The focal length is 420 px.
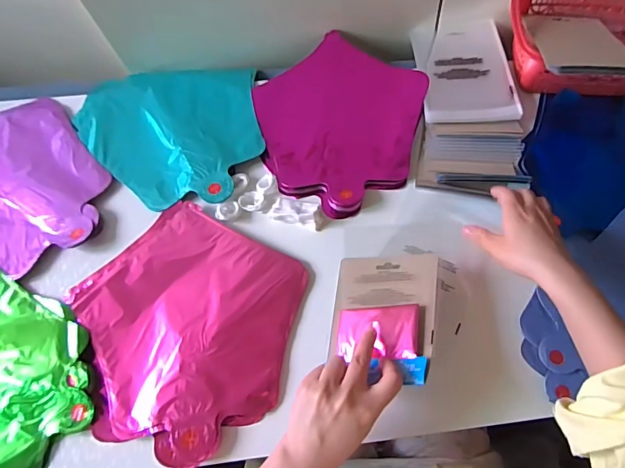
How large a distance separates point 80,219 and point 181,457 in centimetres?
30.5

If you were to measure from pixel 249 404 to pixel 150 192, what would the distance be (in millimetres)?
291

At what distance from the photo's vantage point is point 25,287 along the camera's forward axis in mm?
539

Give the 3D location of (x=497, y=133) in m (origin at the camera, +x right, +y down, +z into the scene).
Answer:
(0.247, -0.132, 0.541)

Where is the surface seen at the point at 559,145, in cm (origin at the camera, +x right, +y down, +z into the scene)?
(34.0, -12.1, 54.7)

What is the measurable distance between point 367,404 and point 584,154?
46.2 cm

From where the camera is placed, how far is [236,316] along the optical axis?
485 millimetres

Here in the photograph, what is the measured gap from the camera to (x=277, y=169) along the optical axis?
0.562m

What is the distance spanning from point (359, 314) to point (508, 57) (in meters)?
0.440

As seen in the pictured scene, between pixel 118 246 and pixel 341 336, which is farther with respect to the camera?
pixel 118 246

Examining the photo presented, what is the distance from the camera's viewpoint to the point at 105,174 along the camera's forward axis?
23.24 inches

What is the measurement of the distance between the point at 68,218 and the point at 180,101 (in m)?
0.207

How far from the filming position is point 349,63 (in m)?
0.608

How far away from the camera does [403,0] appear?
66.3 cm

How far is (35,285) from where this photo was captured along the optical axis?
21.33 inches

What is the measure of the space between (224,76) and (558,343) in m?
0.553

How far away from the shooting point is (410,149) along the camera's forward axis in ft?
1.819

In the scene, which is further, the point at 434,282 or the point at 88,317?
the point at 88,317

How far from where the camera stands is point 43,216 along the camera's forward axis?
0.574m

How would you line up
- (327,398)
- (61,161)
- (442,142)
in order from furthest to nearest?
(61,161) → (442,142) → (327,398)

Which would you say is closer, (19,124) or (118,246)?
(118,246)

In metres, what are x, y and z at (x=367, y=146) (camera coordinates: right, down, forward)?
(0.074, -0.111, 0.547)

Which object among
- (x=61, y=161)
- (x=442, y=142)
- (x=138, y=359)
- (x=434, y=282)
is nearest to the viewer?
(x=434, y=282)
